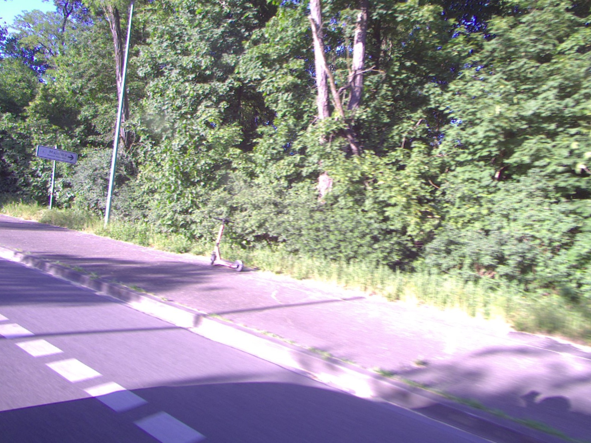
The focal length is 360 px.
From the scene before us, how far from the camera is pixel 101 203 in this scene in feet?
52.8

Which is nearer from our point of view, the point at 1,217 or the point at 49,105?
the point at 1,217

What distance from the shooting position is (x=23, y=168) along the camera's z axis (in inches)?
790

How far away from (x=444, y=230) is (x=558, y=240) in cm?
229

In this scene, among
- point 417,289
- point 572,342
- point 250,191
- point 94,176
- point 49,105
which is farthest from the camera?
point 49,105

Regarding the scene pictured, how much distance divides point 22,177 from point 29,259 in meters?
14.5

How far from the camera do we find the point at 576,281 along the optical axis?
23.6ft

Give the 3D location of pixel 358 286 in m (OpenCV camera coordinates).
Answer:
(1.40, 1.37, 7.93)

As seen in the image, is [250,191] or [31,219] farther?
[31,219]

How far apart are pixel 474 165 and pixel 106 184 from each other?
14.3 metres

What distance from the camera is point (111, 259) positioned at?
9.15 metres

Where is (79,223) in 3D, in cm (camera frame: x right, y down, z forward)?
(-835, 9, 1469)

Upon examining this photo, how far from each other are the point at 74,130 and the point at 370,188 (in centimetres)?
2059

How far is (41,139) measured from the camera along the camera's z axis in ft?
62.5

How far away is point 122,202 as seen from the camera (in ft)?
50.2

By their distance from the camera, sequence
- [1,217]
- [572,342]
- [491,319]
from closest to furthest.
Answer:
[572,342]
[491,319]
[1,217]

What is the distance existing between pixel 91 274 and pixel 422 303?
21.1 feet

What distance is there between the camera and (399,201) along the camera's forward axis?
856 centimetres

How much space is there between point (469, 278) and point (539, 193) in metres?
2.61

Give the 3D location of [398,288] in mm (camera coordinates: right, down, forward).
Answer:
(2127, 1324, 7376)

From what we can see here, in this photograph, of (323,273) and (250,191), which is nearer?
(323,273)

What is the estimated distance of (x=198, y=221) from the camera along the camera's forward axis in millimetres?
11834

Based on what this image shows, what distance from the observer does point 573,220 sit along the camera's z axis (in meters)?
7.39
